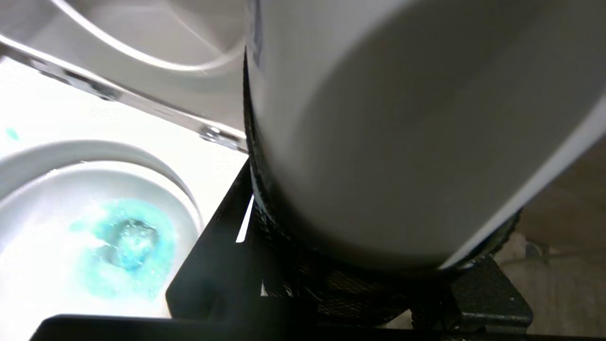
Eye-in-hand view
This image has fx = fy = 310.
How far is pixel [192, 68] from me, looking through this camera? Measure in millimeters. 320 mm.
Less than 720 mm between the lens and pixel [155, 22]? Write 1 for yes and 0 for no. 1
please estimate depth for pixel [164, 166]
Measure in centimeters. 40.7 cm.
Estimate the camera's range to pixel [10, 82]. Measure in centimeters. 37.9 cm.
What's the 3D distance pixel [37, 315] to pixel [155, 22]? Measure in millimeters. 428 mm.
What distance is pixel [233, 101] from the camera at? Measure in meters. 0.350 m.
